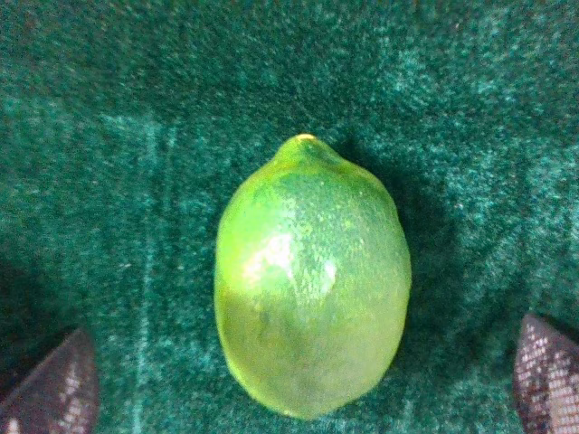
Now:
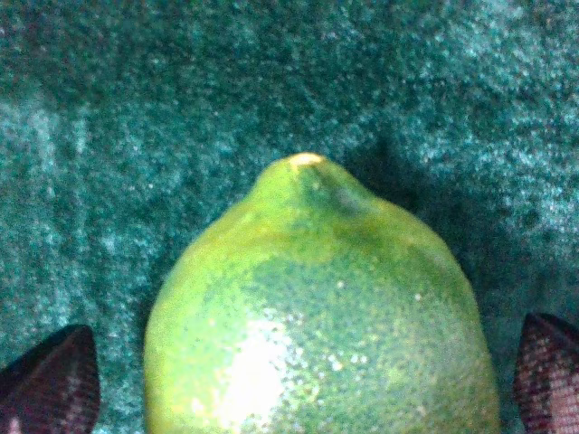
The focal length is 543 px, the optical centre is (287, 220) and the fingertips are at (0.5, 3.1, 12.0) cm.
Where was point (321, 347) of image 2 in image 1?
[313, 210]
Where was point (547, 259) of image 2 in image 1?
[454, 211]
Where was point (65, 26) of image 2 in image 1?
[169, 74]
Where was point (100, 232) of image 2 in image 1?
[178, 198]
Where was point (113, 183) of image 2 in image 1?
[188, 166]
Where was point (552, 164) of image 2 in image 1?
[450, 152]
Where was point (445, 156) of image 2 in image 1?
[387, 148]
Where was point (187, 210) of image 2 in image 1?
[232, 183]
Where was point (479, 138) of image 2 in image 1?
[406, 137]
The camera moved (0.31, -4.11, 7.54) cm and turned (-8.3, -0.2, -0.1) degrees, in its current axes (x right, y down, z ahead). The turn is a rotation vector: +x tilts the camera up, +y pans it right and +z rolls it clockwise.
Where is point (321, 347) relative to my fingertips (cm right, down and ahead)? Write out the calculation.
In image 1: (313, 210)
Lens distortion: small
Without the rotation = (313, 210) rotated by (8.3, 0.2, 0.1) degrees = (315, 131)
Parallax in y = 131 − 347 = -216 px
Pixels from centre = 131 − 220 = -89 px
Depth = (focal length × move down − pixels from centre × move ahead) ÷ parallax = (543 × (-4.11) − (-89) × 7.54) ÷ (-216) = (-2231.73 − (-671.06)) ÷ (-216) = -1560.67 ÷ (-216) = 7.2 cm
Right of the camera = (x − centre x) × depth ÷ focal length = (321 − 287) × 7.2 ÷ 543 = 0.5 cm
Down from the camera = (y − centre y) × depth ÷ focal length = (347 − 220) × 7.2 ÷ 543 = 1.7 cm
From the fingertips = (right, down, depth) − fingertips = (0.5, 1.7, 7.2) − (0.5, 3.1, 12.0) = (0.0, -1.4, -4.8) cm
Between the fingers? no
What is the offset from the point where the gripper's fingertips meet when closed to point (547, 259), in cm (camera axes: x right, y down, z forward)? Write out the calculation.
In image 1: (454, 211)
Lens distortion: small
Without the rotation = (454, 211) rotated by (8.3, 0.2, 0.1) degrees = (458, 132)
Parallax in y = 132 − 259 = -127 px
Pixels from centre = 132 − 220 = -88 px
Depth = (focal length × move down − pixels from centre × move ahead) ÷ parallax = (543 × (-4.11) − (-88) × 7.54) ÷ (-127) = (-2231.73 − (-663.52)) ÷ (-127) = -1568.21 ÷ (-127) = 12.3 cm
Right of the camera = (x − centre x) × depth ÷ focal length = (547 − 287) × 12.3 ÷ 543 = 5.9 cm
Down from the camera = (y − centre y) × depth ÷ focal length = (259 − 220) × 12.3 ÷ 543 = 0.9 cm
From the fingertips = (right, down, depth) − fingertips = (5.9, 0.9, 12.3) − (0.5, 3.1, 12.0) = (5.4, -2.2, 0.3) cm
Between the fingers? no
